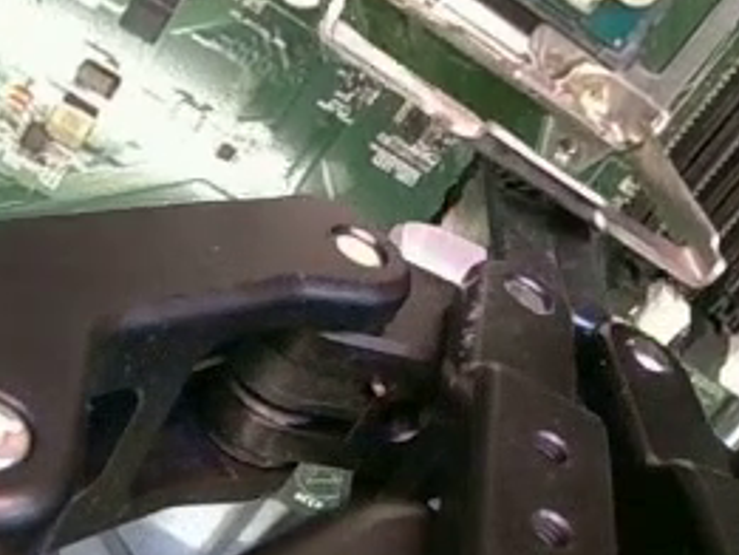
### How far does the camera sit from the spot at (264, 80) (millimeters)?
199 millimeters

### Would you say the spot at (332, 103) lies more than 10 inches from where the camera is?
no

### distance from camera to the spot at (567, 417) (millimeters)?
98 millimeters

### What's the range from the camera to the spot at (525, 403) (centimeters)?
9.6 centimeters

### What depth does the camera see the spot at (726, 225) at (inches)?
8.3 inches

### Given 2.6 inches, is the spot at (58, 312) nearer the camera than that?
no

